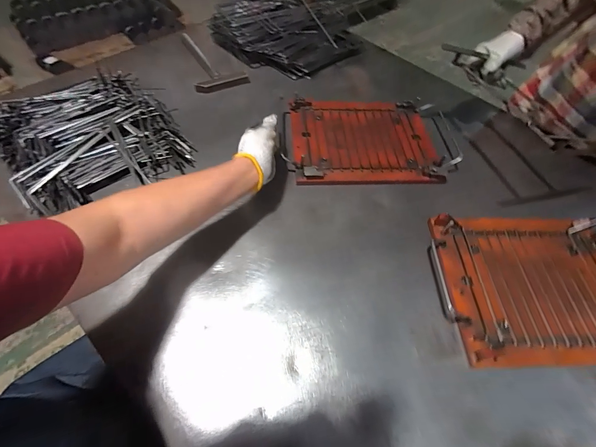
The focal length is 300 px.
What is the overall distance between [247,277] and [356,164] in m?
0.311

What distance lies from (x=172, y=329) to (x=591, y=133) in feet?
2.850

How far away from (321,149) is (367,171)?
0.352 ft

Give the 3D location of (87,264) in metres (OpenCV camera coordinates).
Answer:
(-0.197, 0.039, 0.277)

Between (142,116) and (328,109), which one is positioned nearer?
(142,116)

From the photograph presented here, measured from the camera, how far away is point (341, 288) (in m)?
0.470

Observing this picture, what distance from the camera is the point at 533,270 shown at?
0.492m

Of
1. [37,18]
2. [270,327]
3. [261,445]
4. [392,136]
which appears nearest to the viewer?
[261,445]

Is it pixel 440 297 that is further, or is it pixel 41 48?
pixel 41 48

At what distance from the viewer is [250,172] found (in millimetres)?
431

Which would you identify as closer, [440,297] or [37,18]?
[440,297]

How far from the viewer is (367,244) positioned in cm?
50.8

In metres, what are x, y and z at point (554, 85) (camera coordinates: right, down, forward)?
(0.549, -0.295, 0.637)

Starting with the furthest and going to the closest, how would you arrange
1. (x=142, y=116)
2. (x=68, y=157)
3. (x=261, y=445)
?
(x=142, y=116) > (x=68, y=157) > (x=261, y=445)

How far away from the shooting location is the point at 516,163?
0.637 m

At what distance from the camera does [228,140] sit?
658mm

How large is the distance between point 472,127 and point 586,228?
30.1cm

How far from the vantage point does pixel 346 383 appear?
15.78 inches

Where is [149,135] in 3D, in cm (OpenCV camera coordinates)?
(-28.2, -16.8, 56.4)

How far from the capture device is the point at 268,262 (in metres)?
0.490

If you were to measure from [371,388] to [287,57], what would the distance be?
0.736 meters

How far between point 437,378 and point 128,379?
43.0 centimetres

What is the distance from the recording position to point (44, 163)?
507mm
